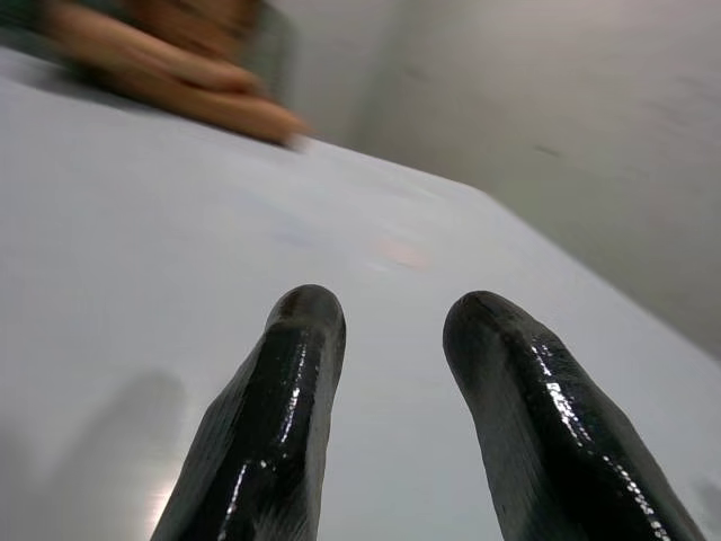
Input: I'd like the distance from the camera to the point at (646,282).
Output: 861 millimeters.
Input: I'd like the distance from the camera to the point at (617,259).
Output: 896 millimeters.
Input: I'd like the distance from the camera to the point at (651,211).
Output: 864 millimeters.
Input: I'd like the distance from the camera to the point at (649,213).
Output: 866 millimeters.
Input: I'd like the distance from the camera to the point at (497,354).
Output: 78 millimeters.
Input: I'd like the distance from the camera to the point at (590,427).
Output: 61 millimeters.
